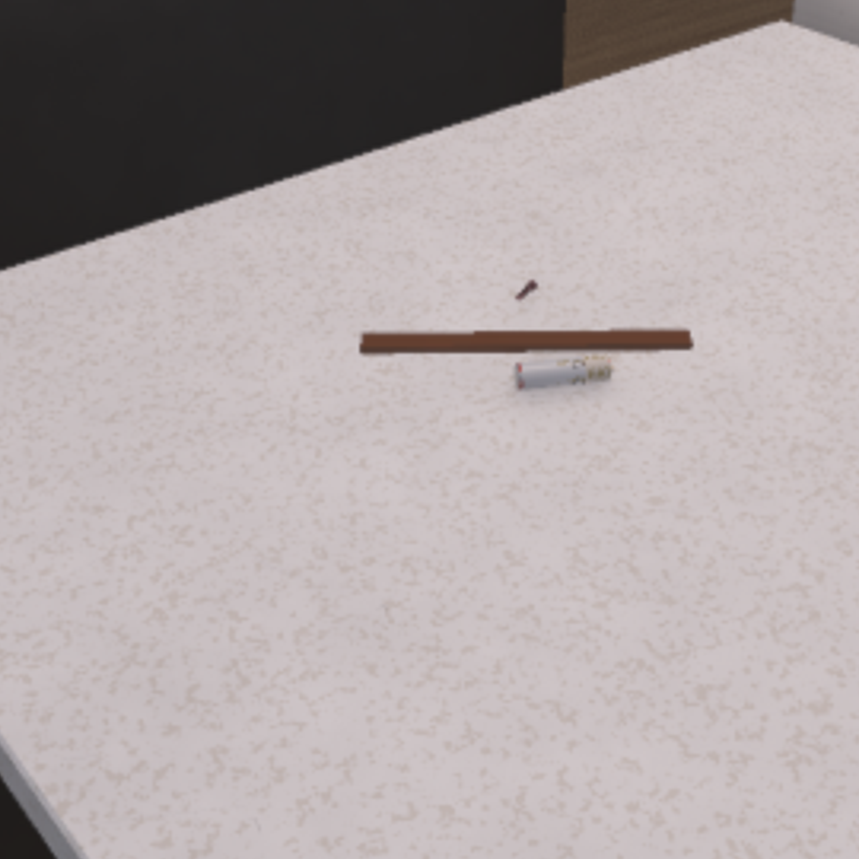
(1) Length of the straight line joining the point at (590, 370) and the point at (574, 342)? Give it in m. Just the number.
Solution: 0.039
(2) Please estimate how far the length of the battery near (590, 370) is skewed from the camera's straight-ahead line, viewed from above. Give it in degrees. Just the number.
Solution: 81
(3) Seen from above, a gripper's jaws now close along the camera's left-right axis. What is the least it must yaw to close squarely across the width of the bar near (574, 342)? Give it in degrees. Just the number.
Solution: 89
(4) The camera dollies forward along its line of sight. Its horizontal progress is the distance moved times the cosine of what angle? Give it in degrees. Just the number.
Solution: 35
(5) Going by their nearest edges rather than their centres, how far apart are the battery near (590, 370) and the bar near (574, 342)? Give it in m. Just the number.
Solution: 0.020
